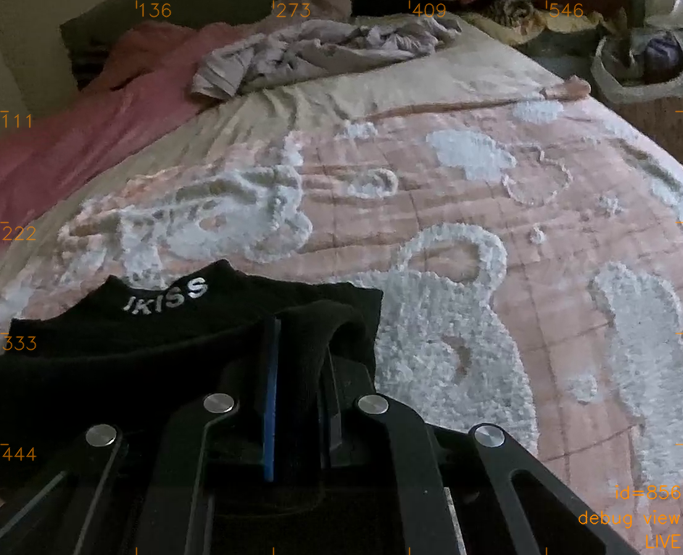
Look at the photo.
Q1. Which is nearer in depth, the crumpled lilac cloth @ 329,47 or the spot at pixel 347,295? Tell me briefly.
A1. The spot at pixel 347,295, by the look of it.

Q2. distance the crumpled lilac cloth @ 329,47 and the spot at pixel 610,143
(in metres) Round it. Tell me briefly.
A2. Estimated: 0.67m.

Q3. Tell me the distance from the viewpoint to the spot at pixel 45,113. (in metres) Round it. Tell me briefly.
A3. 1.89m or so.

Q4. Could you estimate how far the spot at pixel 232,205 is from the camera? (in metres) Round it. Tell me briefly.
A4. 0.44m, roughly.

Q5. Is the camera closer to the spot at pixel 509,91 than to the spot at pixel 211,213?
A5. no

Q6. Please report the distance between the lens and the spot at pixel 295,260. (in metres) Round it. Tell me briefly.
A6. Maybe 0.35m.

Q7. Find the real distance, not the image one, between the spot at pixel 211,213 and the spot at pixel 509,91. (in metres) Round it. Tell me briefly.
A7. About 0.51m apart.

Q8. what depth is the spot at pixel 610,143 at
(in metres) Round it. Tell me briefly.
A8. 0.36m.

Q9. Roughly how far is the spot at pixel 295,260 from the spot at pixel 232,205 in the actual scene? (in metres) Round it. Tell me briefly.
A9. Estimated: 0.15m.

